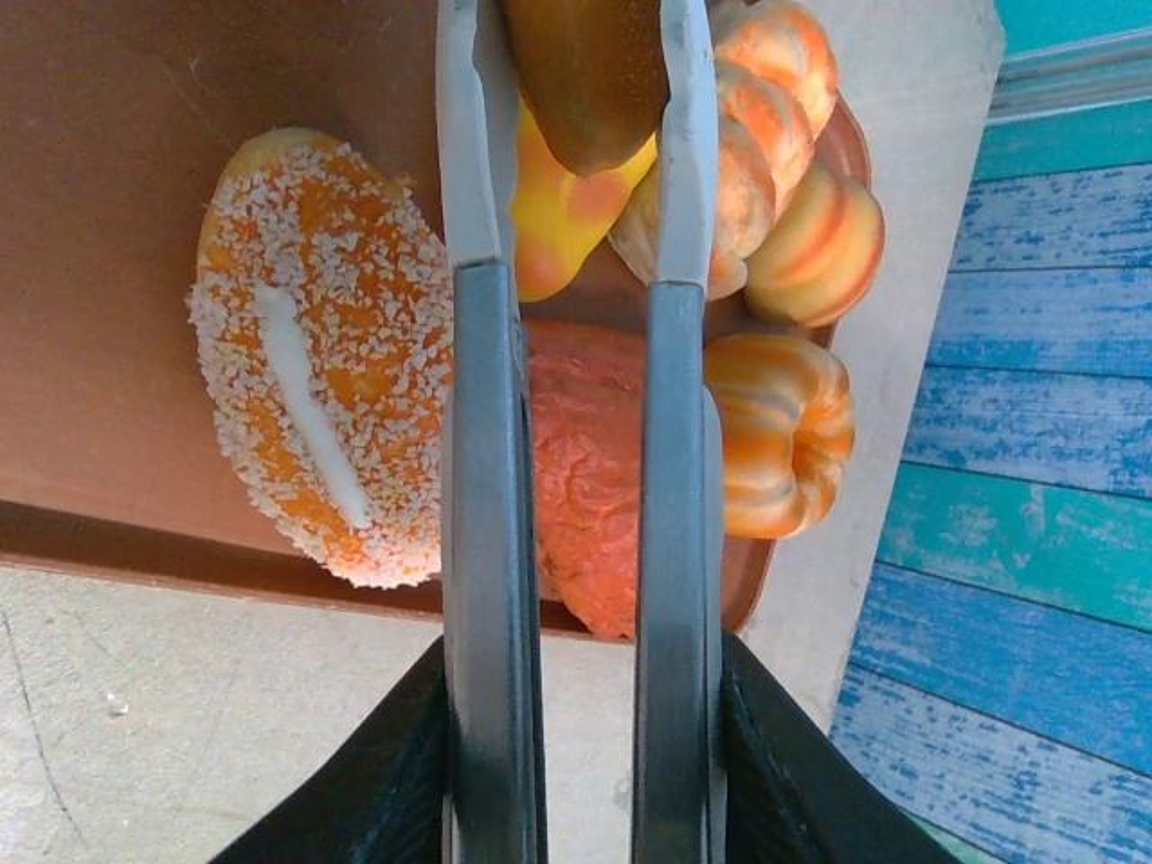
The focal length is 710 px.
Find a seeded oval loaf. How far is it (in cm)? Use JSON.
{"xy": [324, 423], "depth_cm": 14.1}
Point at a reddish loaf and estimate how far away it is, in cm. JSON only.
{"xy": [585, 468], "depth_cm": 20.5}
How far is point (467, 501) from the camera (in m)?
0.079
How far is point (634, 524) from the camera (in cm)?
21.6
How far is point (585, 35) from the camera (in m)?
0.106
